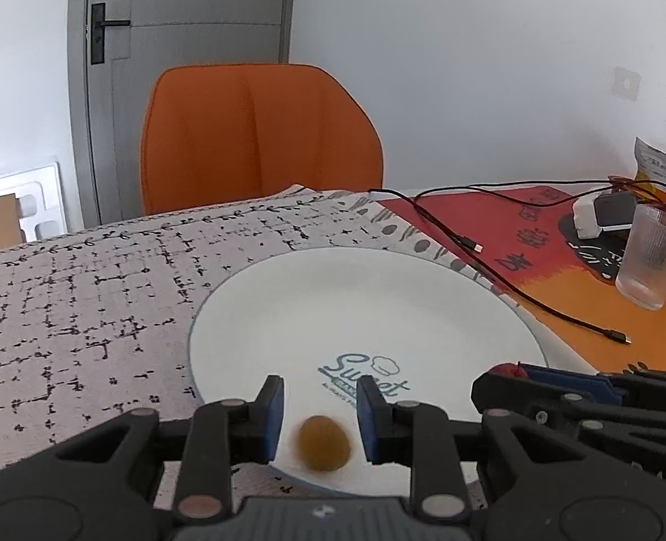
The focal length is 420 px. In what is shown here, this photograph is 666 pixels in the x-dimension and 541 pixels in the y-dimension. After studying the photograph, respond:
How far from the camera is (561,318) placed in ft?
1.107

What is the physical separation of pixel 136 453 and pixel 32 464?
2.2cm

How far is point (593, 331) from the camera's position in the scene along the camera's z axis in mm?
324

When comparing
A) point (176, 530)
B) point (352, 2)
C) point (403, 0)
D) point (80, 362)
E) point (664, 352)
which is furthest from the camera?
point (352, 2)

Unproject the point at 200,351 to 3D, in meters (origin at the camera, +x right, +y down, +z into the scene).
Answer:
(-0.069, 0.041, 0.204)

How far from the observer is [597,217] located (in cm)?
49.7

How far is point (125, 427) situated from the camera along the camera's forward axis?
8.1cm

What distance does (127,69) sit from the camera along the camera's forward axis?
1250 mm

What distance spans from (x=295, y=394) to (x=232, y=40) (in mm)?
1579

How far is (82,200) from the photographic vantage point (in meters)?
1.377

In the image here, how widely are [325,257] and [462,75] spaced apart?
32.70 inches

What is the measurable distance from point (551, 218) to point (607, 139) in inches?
10.31

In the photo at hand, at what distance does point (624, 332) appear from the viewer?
0.328 meters

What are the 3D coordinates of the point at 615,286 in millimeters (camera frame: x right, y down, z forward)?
(333, 15, 407)

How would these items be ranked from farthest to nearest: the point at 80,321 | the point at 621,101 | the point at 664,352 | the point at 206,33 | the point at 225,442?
the point at 206,33
the point at 621,101
the point at 664,352
the point at 80,321
the point at 225,442

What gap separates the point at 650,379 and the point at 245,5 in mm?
1710

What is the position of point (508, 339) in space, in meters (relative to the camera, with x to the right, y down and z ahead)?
(0.113, 0.043, 0.247)

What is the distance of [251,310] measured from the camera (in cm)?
25.7

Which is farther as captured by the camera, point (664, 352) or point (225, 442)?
point (664, 352)

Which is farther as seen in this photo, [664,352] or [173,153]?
[173,153]

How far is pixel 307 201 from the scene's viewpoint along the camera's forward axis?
1.601 feet

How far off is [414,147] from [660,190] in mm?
724

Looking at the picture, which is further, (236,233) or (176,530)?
(236,233)
